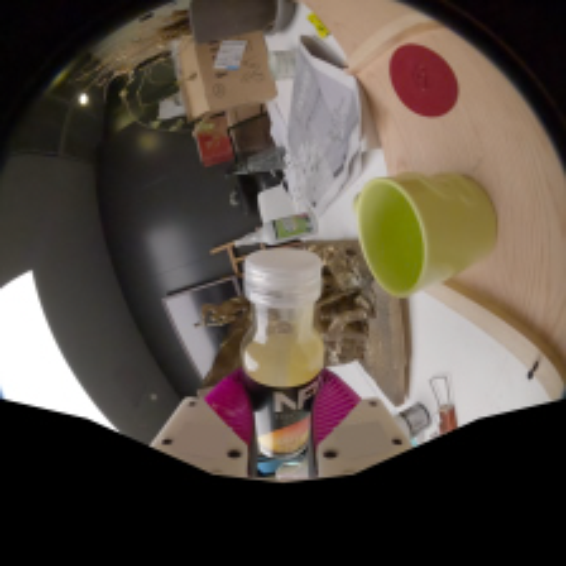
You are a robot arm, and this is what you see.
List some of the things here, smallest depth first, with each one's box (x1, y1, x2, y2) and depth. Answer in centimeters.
small glass bottle: [243, 250, 323, 457]; 10.4 cm
green cup: [354, 172, 498, 298]; 15.5 cm
small glass bottle: [394, 404, 432, 445]; 23.7 cm
newspaper: [278, 38, 371, 215]; 33.5 cm
brown crumpled material: [202, 240, 407, 407]; 37.3 cm
white glue bottle: [235, 212, 318, 248]; 58.1 cm

